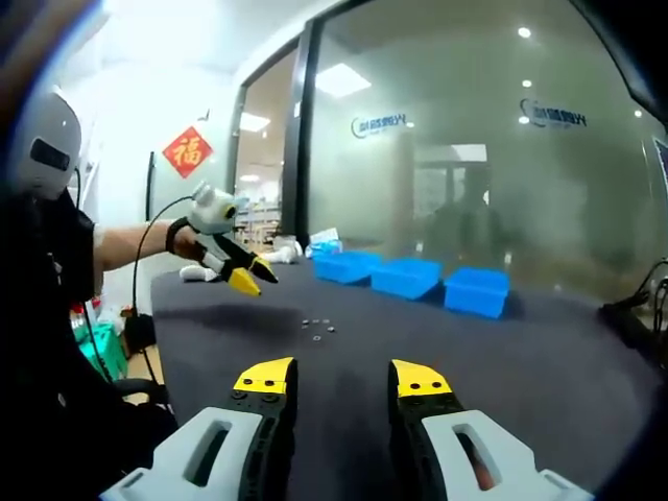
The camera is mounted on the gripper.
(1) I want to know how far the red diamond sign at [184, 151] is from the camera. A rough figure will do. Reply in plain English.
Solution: The camera is separated from the red diamond sign at [184, 151] by 127 cm.
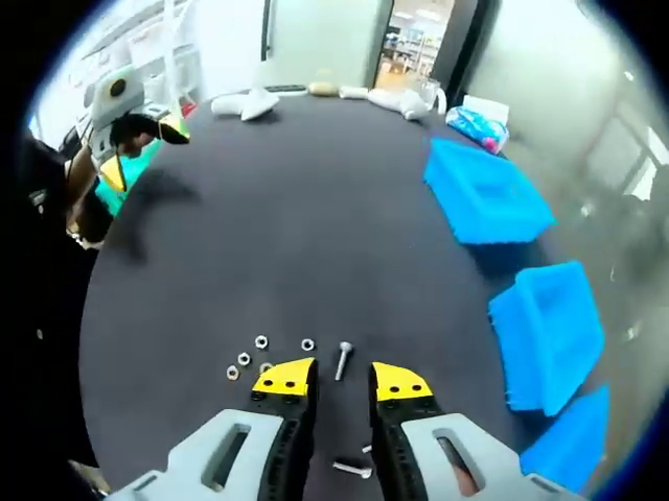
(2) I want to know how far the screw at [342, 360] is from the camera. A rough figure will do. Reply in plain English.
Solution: The camera is separated from the screw at [342, 360] by 13 cm.
